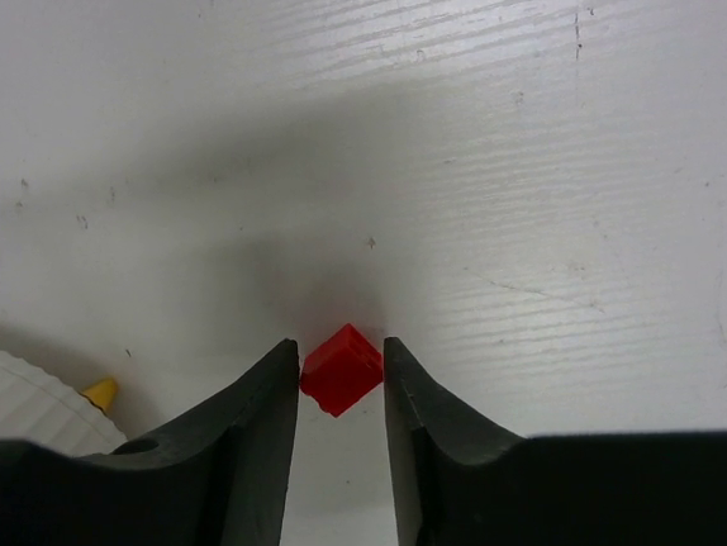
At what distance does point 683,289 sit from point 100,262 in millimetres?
175

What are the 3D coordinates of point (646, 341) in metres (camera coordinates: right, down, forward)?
(0.088, 0.021, 0.155)

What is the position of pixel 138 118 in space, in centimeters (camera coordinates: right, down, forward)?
(-6.1, -4.2, 13.6)

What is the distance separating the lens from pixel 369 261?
14.8 cm

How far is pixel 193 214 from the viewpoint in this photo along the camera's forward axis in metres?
0.145

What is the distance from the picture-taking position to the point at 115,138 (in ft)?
0.452

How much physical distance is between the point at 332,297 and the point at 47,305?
3.56 inches

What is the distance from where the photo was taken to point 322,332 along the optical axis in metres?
0.156

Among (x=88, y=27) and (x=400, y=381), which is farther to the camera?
(x=88, y=27)

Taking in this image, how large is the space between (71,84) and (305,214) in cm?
7.1

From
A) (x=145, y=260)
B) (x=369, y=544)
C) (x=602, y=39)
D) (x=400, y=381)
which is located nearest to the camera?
(x=400, y=381)

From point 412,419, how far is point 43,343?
135 millimetres

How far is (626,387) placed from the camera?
0.160 meters

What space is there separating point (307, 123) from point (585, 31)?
75 mm

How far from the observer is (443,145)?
13.7 centimetres

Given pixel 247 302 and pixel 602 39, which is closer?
pixel 602 39

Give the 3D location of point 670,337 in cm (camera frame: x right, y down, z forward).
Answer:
(9.5, 2.0, 15.4)

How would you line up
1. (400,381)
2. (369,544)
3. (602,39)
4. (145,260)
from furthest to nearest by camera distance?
(369,544) → (145,260) → (602,39) → (400,381)

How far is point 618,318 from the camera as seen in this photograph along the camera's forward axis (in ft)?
0.500

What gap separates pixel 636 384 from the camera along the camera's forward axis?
16.0 cm

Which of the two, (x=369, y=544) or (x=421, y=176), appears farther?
(x=369, y=544)

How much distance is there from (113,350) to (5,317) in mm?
35

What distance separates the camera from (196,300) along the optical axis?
0.154 metres
